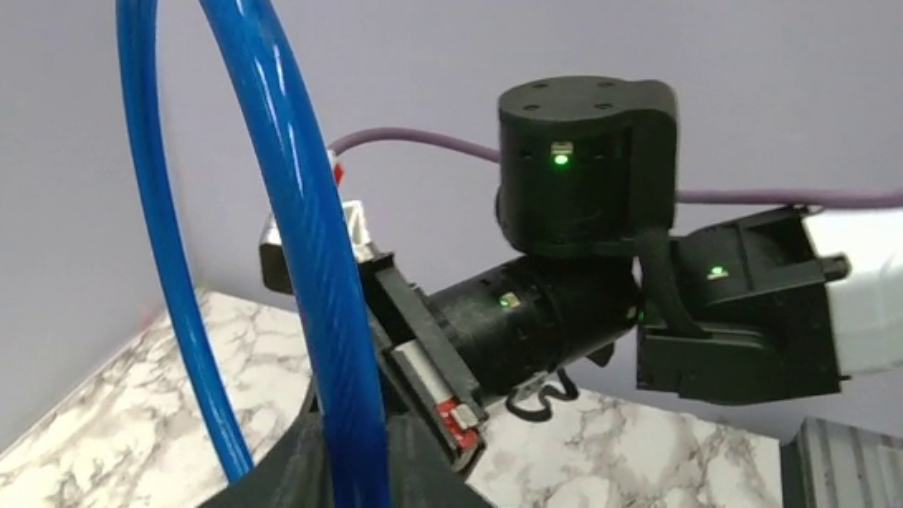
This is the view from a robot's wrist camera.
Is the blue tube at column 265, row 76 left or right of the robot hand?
left
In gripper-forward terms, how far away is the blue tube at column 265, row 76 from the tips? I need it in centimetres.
2.6 centimetres
